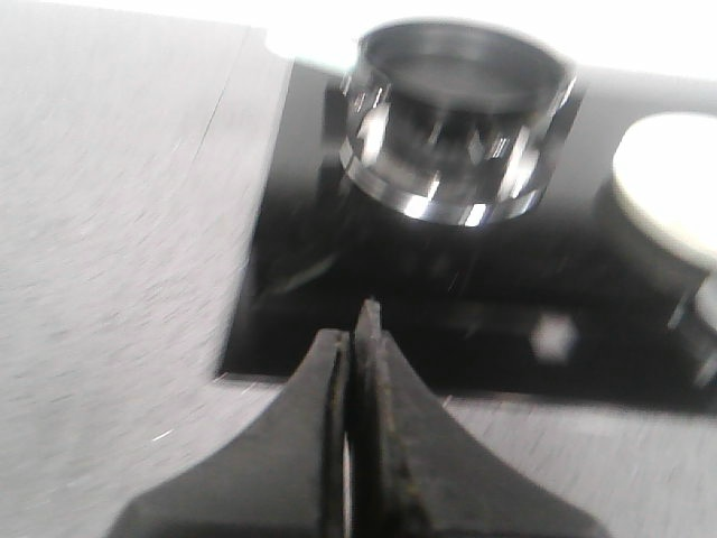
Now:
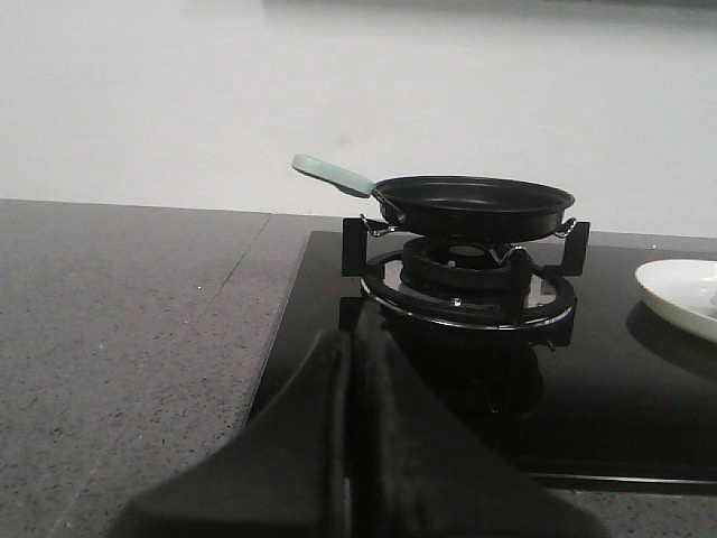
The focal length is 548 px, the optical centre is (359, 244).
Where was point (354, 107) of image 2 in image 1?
out of view
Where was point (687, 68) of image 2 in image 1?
out of view
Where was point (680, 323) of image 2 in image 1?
[640, 221]
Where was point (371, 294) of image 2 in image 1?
[348, 170]
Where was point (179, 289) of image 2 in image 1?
[155, 150]
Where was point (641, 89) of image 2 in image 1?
out of view
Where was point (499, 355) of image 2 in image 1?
[462, 254]
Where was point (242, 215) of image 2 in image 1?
[217, 30]
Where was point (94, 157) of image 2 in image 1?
out of view
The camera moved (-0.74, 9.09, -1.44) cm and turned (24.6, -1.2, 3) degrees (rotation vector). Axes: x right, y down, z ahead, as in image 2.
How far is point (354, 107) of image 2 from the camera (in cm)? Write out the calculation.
Match in image 1: out of view, so can't triangulate
Depth by eye ≈ 70.8 cm
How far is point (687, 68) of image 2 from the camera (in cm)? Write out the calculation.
Match in image 1: out of view, so can't triangulate
Depth by eye ≈ 69.0 cm
